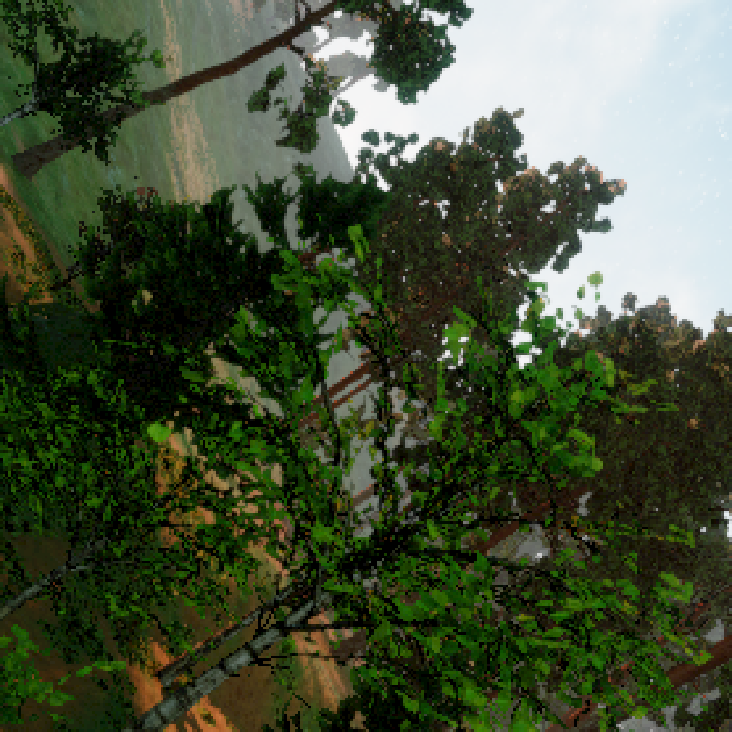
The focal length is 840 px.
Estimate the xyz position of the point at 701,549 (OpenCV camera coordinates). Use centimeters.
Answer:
(2213, 1216, 5238)

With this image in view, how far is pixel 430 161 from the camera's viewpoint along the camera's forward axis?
46.6 metres

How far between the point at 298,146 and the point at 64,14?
604 inches

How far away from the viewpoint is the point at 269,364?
1720 centimetres

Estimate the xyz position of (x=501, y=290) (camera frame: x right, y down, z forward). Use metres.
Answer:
(9.11, -4.46, 55.84)

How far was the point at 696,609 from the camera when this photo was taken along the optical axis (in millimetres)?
60974

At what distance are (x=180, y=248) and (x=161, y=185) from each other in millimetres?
44832

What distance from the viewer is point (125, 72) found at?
32.2m

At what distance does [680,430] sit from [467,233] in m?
17.6

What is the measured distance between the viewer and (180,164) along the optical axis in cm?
7525

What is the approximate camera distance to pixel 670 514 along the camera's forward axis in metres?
52.0

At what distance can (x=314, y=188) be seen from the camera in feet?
79.4

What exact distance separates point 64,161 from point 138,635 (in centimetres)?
2963

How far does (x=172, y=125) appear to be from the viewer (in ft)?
245

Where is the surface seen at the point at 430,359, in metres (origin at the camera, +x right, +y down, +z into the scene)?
(4.04, -0.01, 50.33)

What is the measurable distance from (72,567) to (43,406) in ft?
12.8

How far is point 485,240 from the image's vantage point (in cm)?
5159
